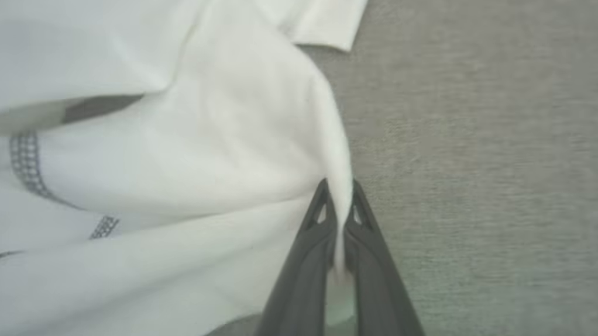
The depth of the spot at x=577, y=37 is thirteen centimetres.
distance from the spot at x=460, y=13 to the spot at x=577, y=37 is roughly six centimetres
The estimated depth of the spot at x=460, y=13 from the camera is fourteen centimetres.
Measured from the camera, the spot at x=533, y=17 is thirteen centimetres away.
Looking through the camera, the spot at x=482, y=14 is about fourteen centimetres away.
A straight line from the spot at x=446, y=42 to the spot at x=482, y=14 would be three centimetres long.
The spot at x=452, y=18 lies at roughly fourteen centimetres from the camera.
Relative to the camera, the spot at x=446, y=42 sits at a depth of fourteen centimetres.
